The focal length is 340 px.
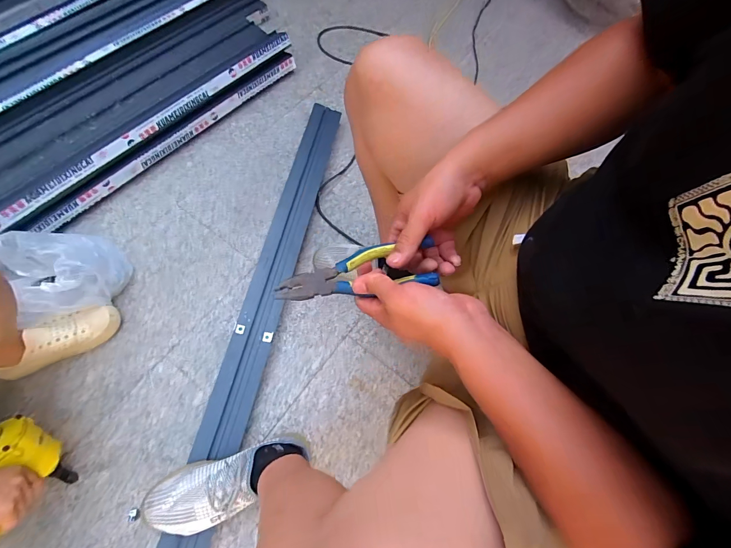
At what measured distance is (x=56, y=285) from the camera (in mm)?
706

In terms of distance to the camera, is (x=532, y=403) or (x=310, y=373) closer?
(x=532, y=403)

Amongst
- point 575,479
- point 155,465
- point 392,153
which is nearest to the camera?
point 575,479

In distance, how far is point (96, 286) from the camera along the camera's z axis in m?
0.806

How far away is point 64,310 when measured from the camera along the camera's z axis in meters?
0.746

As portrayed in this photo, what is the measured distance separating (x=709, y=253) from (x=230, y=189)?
100.4 cm

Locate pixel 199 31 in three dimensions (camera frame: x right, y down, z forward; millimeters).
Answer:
(-576, -844, 1188)

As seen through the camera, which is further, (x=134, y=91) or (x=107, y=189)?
(x=134, y=91)

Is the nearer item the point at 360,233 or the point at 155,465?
the point at 155,465

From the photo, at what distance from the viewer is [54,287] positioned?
70.6cm

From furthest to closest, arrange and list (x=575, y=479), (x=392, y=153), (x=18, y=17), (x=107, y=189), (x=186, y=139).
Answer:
(x=18, y=17)
(x=186, y=139)
(x=107, y=189)
(x=392, y=153)
(x=575, y=479)

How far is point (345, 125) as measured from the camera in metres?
1.080

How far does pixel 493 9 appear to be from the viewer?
143.3 centimetres

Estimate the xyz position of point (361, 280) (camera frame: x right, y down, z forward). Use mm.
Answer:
(-5, 7, 374)

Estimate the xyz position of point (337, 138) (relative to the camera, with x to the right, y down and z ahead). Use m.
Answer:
(-0.088, -0.424, 1.066)

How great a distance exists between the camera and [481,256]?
469 mm

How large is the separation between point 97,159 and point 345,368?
0.836 m

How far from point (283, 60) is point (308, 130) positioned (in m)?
0.345

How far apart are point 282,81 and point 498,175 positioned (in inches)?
41.00

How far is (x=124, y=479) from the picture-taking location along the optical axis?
69.6 cm

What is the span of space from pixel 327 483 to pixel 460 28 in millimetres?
1568

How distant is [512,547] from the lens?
25.3 centimetres

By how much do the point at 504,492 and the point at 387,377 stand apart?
527mm
